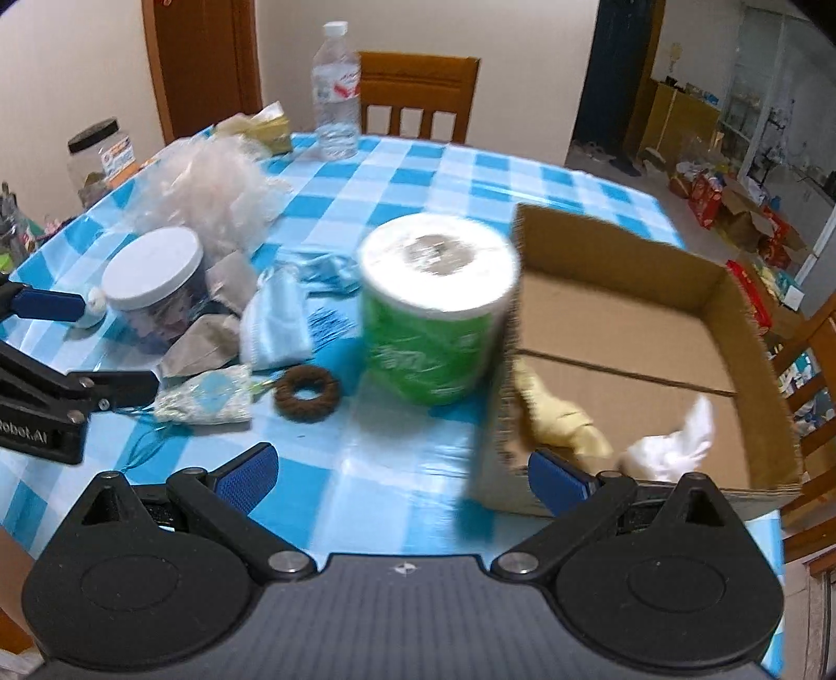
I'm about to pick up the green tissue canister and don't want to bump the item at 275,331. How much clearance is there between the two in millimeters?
42
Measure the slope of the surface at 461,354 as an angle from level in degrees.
90
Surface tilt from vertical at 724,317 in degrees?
2
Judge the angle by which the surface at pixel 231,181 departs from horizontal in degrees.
64
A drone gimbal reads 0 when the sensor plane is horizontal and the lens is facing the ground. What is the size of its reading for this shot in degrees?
41
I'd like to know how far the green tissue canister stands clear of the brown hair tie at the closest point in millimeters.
23
